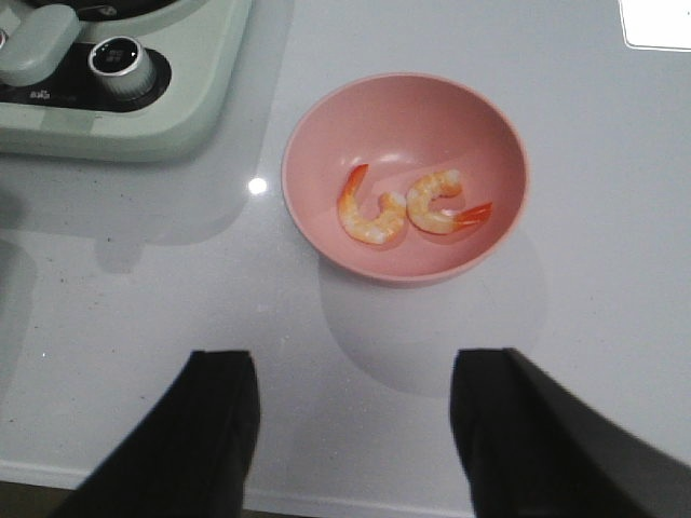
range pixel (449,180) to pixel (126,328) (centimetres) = 21.7
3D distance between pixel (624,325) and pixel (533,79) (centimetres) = 19.0
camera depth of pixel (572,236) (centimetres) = 33.7
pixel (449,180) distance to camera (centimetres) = 33.4
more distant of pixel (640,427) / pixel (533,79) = pixel (533,79)
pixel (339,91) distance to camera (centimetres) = 31.7
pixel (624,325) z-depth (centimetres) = 31.2
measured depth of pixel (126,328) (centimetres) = 32.1
